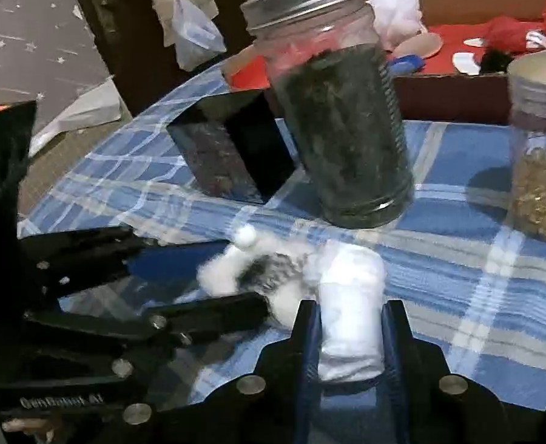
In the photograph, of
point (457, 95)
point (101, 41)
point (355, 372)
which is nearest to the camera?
point (355, 372)

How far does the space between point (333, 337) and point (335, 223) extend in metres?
0.101

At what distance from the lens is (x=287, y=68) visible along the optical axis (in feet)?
0.495

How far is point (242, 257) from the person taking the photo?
179mm

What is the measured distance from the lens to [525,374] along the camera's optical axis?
0.339ft

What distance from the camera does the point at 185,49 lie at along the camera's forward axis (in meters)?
1.385

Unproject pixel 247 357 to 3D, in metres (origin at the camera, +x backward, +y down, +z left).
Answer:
(-0.165, 0.062, 0.013)

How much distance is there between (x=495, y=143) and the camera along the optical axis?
0.643ft

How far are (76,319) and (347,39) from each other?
0.516 ft

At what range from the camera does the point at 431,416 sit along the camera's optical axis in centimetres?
6.8

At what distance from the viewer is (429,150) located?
218 mm

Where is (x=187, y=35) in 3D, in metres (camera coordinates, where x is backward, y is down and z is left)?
(-1.341, -0.728, 0.369)

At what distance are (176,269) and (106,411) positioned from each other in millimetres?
97

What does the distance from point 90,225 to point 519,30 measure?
465mm

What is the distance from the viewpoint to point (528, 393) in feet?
0.321

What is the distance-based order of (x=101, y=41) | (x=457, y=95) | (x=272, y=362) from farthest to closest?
1. (x=101, y=41)
2. (x=457, y=95)
3. (x=272, y=362)

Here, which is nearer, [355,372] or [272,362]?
[272,362]

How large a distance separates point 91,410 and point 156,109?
573 millimetres

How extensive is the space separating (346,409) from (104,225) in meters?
0.292

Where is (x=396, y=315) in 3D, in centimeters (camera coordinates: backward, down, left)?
(-10.6, 2.8, -3.6)

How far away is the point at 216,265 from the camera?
0.184m

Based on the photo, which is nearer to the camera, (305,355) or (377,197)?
(305,355)

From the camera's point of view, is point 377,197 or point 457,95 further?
point 457,95
